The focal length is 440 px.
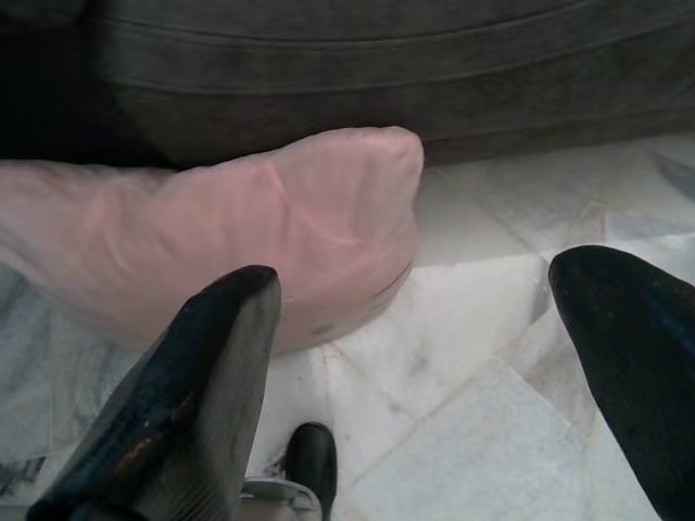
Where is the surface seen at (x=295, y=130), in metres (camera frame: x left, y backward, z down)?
(0.052, -0.431, -0.121)

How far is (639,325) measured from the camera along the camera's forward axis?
71 millimetres

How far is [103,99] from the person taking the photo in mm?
355

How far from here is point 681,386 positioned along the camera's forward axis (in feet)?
0.209

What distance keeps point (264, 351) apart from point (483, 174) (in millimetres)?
706

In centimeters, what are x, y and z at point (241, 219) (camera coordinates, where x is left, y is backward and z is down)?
(10.1, -41.2, -3.2)

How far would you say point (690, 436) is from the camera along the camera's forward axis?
63 mm

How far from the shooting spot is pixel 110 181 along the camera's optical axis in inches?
15.07

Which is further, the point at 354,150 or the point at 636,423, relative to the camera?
the point at 354,150

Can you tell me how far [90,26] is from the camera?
11.83 inches

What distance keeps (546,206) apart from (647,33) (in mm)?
354

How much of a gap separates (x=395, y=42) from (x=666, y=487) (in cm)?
36.1

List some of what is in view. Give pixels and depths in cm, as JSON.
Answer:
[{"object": "pillow", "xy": [250, 229], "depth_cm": 42.0}]

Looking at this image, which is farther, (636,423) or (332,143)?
(332,143)

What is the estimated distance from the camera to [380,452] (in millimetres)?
623

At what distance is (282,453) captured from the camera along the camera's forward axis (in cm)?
62.0

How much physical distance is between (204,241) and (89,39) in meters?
0.184

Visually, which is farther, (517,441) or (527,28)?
(517,441)
